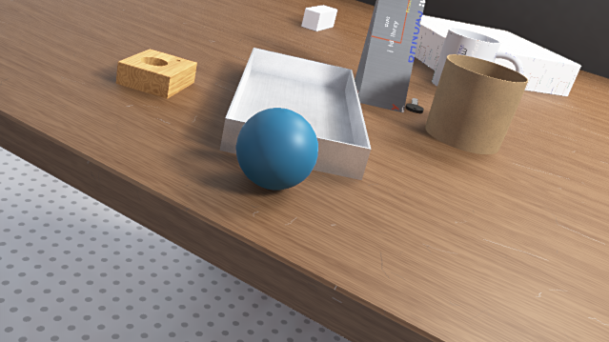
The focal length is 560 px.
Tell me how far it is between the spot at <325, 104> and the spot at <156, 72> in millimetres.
About 177 millimeters.
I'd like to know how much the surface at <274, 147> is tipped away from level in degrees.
About 64 deg.
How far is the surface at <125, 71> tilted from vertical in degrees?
About 0 deg.
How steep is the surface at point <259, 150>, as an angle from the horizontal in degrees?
About 76 deg.
